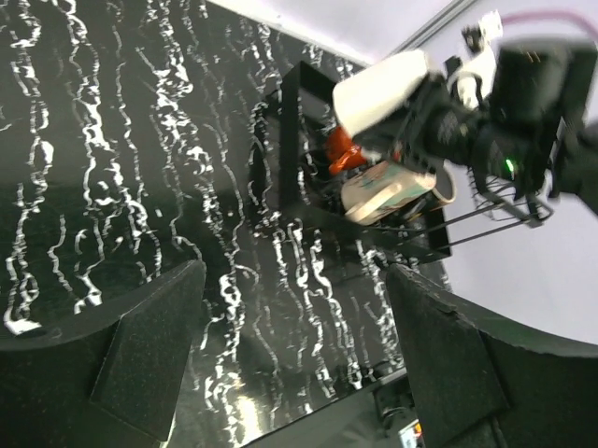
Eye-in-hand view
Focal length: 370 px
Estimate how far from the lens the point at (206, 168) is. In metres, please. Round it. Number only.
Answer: 0.52
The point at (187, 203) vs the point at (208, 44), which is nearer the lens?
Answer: point at (187, 203)
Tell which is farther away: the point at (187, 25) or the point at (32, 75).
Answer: point at (187, 25)
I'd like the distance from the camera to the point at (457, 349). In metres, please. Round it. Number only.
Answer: 0.09
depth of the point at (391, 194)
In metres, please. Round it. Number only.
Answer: 0.58
